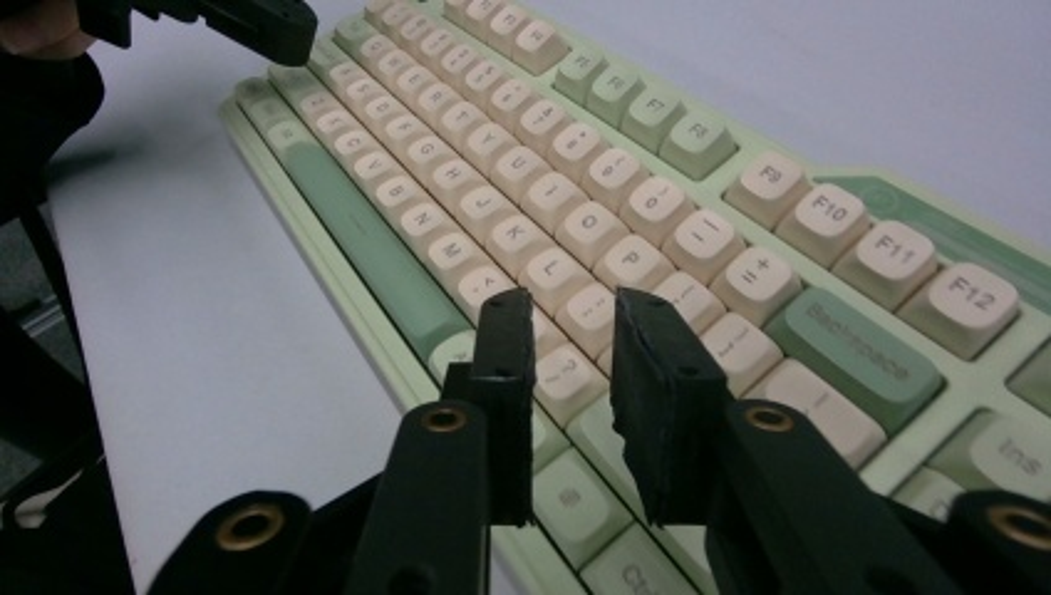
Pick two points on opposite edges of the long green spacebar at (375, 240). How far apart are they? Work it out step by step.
Actual span ≈ 1.8 cm
Opposite edges: (350, 260), (391, 228)
Span in the image = √((391 − 350)² + (260 − 228)²) = 52 px
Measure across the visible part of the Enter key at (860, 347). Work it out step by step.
Actual span ≈ 1.7 cm
Opposite edges: (833, 383), (877, 326)
Span in the image = √((877 − 833)² + (383 − 326)²) = 72 px
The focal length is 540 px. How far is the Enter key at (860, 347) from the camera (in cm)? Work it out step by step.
Depth = focal length × actual span / span in the image = 540 × 1.7 / 72 = 12.8 cm
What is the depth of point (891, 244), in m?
0.136
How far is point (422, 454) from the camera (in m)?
0.065
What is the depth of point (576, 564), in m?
0.121
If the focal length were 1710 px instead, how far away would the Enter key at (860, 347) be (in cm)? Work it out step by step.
Depth = focal length × actual span / span in the image = 1710 × 1.7 / 72 = 40.4 cm
